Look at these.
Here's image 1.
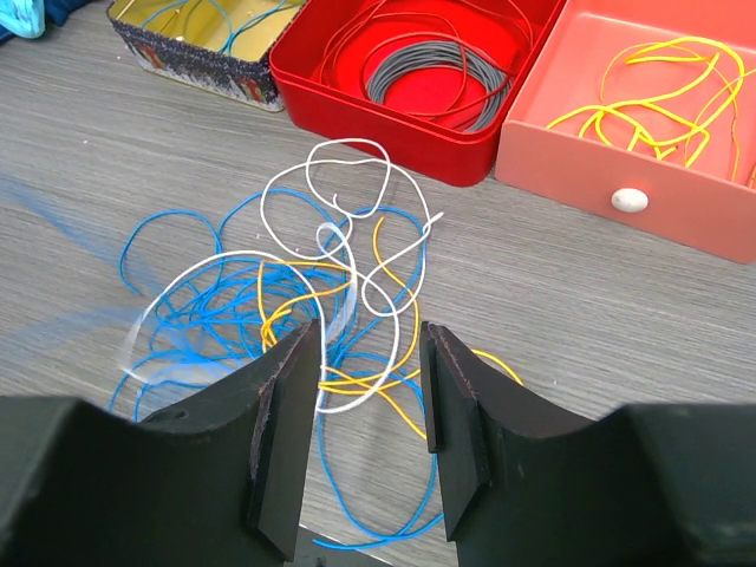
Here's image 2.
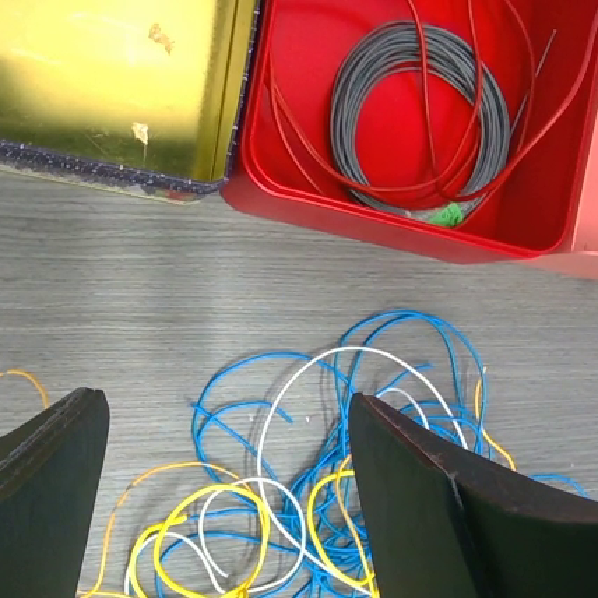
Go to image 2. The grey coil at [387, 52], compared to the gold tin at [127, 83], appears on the right side in the image.
